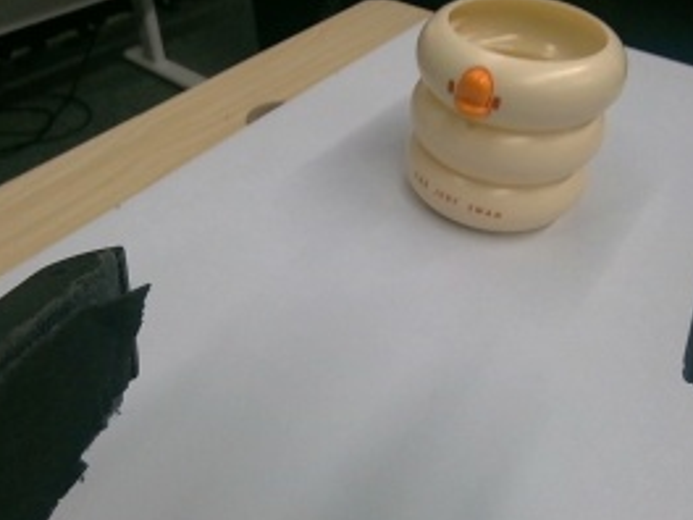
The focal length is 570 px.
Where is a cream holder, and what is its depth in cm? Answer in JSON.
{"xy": [492, 59], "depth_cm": 24.8}
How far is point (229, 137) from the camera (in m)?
0.366
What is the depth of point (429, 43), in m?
0.269
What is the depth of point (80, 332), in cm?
7.0
